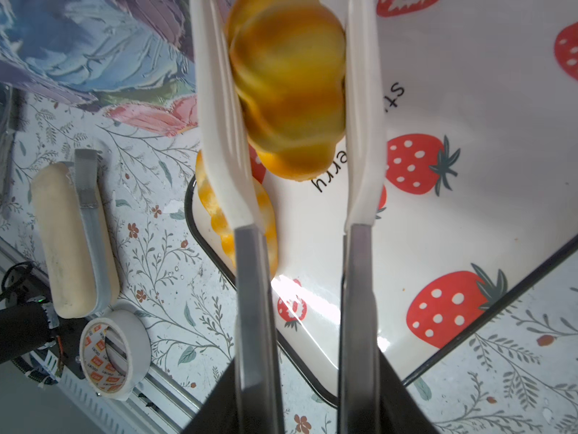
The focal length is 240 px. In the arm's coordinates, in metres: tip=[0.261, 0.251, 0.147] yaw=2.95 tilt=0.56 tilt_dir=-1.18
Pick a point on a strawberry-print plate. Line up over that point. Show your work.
Strawberry-print plate: at (521, 101)
Going straight down, the gripper lands at: (356, 269)
Error right in the picture ≈ 0.121 m
Error up in the picture ≈ 0.123 m
Picture right, in the arm's axes = (cos(yaw), sin(yaw)) = (cos(2.95), sin(2.95)) = (-0.982, 0.190)
Picture up, in the arm's axes = (-sin(yaw), cos(yaw)) = (-0.190, -0.982)
Move = error right × picture right + error up × picture up = 0.121 × (-0.982, 0.190) + 0.123 × (-0.190, -0.982) = (-0.142, -0.098) m
Target = tip + move = (0.261, 0.251) + (-0.142, -0.098) = (0.119, 0.153) m
Distance to move = √((-0.142)² + (-0.098)²) = 0.173 m
Lined up before the move (within 0.02 m)? 0.173 ≥ 0.02, so no
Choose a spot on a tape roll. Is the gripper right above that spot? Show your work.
Tape roll: at (114, 374)
Going straight down, the gripper lands at: (356, 269)
Error right in the picture ≈ -0.316 m
Error up in the picture ≈ -0.152 m
Picture right, in the arm's axes = (cos(yaw), sin(yaw)) = (cos(2.95), sin(2.95)) = (-0.982, 0.190)
Picture up, in the arm's axes = (-sin(yaw), cos(yaw)) = (-0.190, -0.982)
Move = error right × picture right + error up × picture up = -0.316 × (-0.982, 0.190) + (-0.152) × (-0.190, -0.982) = (0.339, 0.089) m
Target = tip + move = (0.261, 0.251) + (0.339, 0.089) = (0.600, 0.340) m
Distance to move = √(0.339² + 0.089²) = 0.350 m
Lined up (within 0.02 m)? 0.350 ≥ 0.02, so no
